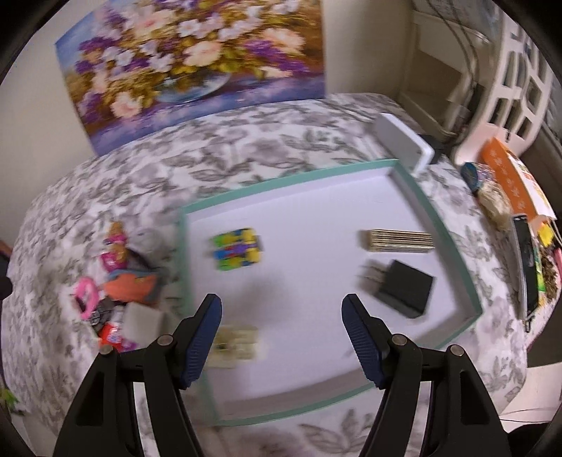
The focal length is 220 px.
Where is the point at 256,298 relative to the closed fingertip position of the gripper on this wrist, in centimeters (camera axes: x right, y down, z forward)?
(-2.4, 2.0, 7.7)

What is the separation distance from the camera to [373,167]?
258 mm

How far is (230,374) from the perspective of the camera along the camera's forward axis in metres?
0.172

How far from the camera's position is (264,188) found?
9.64 inches

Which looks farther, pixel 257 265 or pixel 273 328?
pixel 257 265

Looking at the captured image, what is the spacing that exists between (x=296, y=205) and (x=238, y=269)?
10.1 cm

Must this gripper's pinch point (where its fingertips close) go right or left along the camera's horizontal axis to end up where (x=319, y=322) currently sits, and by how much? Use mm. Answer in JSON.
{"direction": "right", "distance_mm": 36}

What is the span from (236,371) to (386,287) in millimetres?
160

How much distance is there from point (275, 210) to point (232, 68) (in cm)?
32.4

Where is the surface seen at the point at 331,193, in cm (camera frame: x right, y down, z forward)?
(6.5, -6.0, 26.0)

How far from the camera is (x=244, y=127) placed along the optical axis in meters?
0.345

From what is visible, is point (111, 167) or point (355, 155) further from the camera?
point (111, 167)

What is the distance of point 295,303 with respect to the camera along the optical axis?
0.661 feet

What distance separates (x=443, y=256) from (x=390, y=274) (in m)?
0.098

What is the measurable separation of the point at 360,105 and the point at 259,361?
49.4 cm

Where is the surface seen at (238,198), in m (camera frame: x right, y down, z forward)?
(-0.048, -0.051, 0.245)

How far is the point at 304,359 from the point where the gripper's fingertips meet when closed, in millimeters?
87

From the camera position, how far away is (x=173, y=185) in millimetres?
292

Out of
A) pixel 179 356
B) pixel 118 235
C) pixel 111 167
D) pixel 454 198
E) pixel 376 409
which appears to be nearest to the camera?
pixel 179 356

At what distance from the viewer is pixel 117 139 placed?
0.368 metres

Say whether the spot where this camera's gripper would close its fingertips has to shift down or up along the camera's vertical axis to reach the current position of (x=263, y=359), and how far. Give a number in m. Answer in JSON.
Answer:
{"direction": "down", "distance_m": 0.072}

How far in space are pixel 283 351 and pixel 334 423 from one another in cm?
9.1

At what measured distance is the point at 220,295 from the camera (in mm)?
210

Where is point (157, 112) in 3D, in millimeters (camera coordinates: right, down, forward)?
(-268, -282, 353)

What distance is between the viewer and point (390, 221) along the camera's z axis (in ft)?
0.781

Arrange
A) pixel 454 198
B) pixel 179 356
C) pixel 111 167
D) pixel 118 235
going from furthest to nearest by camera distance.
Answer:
pixel 111 167 → pixel 454 198 → pixel 118 235 → pixel 179 356

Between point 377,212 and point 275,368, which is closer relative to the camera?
point 275,368
